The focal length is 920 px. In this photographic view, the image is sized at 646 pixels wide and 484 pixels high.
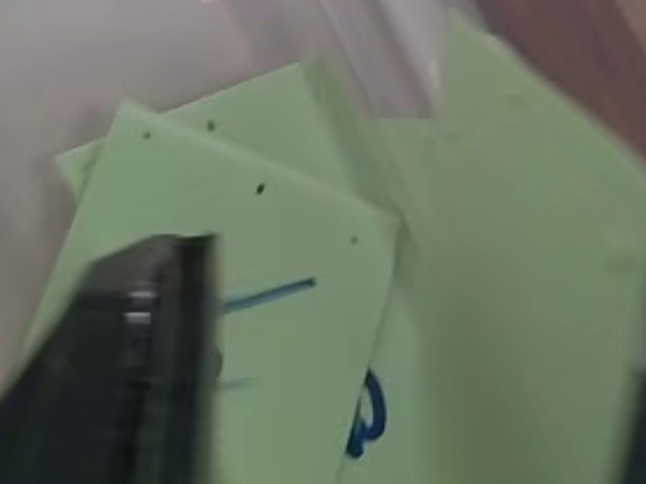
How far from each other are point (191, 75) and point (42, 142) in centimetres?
2.7

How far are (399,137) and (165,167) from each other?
4.3cm

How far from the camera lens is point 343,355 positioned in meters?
0.148

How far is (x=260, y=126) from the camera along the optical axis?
0.497ft

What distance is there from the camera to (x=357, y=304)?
0.152 m

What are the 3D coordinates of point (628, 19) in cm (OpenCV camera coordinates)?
(6.2, -4.6, 19.2)

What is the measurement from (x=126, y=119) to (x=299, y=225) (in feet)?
0.111

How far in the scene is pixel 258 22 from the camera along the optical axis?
0.515 ft

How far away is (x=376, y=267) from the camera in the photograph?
15.5 cm

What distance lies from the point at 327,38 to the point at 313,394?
6.2 centimetres

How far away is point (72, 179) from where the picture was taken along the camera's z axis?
0.135m

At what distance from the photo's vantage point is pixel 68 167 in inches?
5.33

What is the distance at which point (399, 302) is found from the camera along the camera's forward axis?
154 millimetres

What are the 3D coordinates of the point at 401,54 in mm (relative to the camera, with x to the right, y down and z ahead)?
(14, -34, 167)

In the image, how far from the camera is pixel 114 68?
145mm

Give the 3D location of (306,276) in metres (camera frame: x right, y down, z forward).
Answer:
(-0.003, 0.006, 0.150)
